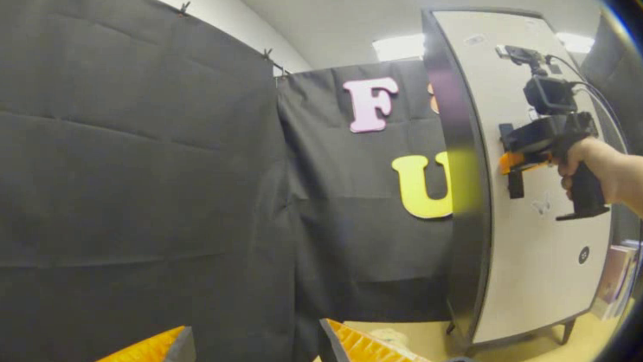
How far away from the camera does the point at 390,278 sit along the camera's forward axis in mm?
1054

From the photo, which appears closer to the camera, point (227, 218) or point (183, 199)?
point (183, 199)

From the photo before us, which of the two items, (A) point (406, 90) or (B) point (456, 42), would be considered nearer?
(B) point (456, 42)

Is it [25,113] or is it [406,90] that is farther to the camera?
[406,90]

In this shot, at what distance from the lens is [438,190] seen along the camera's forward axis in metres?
1.19

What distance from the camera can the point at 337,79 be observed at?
1.45 metres

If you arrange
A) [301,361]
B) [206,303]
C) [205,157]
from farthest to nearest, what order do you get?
1. [301,361]
2. [205,157]
3. [206,303]

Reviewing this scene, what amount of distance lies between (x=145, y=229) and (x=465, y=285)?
0.83 meters

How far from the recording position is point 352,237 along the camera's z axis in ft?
3.73

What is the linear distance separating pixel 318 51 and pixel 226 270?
3.13m

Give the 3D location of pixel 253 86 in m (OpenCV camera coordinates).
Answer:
(-0.306, -0.518, 1.223)

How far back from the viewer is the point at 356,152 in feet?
4.25

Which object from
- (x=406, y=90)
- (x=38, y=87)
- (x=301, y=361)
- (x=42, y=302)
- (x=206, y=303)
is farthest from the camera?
(x=406, y=90)

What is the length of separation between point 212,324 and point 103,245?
1.542 ft

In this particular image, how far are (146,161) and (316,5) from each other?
8.309 feet

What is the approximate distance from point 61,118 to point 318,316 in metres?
1.23

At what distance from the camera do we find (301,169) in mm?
1287

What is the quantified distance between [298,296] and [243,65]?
4.068 feet

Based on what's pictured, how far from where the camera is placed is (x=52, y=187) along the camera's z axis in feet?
1.27

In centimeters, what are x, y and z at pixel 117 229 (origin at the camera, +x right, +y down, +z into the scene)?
(-48.9, 14.2, 53.0)

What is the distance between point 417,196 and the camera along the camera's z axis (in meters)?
1.18

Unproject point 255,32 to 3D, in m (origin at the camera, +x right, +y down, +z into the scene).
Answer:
(-0.488, -1.490, 2.066)

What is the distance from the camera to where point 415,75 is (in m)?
1.37
